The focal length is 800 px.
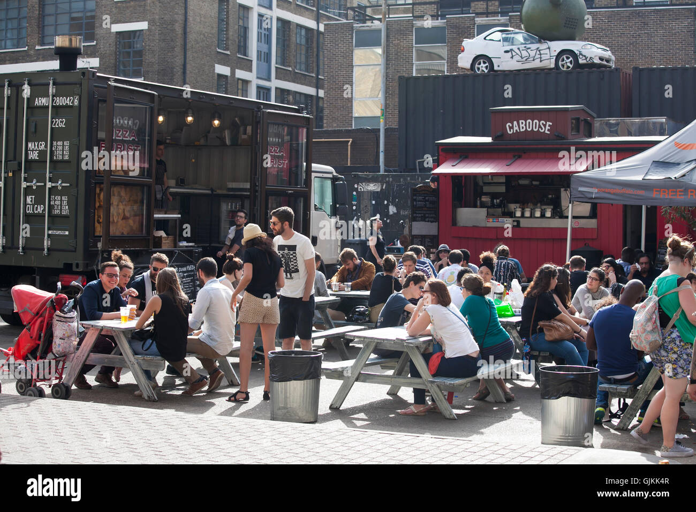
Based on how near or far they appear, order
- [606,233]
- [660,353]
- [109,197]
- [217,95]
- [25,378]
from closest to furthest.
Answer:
1. [660,353]
2. [25,378]
3. [109,197]
4. [217,95]
5. [606,233]

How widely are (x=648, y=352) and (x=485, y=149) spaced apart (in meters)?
11.2

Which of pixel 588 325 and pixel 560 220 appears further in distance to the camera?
pixel 560 220

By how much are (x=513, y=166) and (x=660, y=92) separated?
11.6m

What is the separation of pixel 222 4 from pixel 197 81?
4.83 meters

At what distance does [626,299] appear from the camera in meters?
7.25

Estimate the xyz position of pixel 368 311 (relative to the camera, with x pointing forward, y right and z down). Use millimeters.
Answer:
(10570, 272, 730)

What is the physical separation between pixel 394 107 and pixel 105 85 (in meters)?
27.1

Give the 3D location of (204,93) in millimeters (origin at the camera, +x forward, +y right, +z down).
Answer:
(12367, -2216, -2496)

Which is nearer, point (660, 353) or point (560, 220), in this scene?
point (660, 353)

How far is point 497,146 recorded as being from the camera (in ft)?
55.5

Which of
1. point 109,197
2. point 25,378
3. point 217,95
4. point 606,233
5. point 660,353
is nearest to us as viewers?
point 660,353

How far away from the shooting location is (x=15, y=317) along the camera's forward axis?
12.4 meters

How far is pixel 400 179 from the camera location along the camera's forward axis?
957 inches

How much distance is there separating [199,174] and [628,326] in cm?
998

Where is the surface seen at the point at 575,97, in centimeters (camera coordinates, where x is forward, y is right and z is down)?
(2502, 710, -495)

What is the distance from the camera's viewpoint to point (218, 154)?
595 inches

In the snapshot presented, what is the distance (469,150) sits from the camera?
56.6 ft

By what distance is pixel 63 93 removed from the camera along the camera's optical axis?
10766mm

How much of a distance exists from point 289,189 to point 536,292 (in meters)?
6.51

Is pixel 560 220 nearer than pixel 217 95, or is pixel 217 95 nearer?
pixel 217 95

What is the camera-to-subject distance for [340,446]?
18.9 ft

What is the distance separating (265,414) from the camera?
24.7 ft
